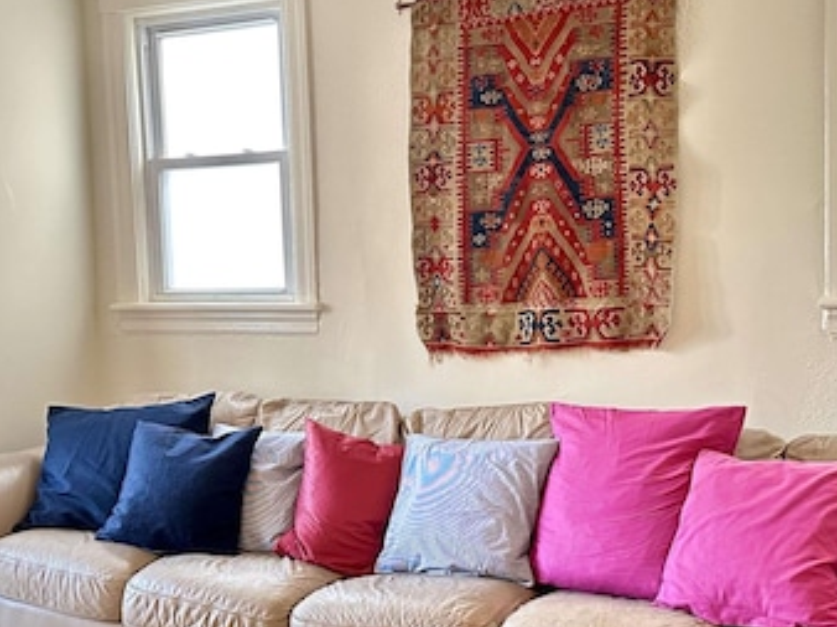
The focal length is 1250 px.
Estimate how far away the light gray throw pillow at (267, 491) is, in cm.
377.5
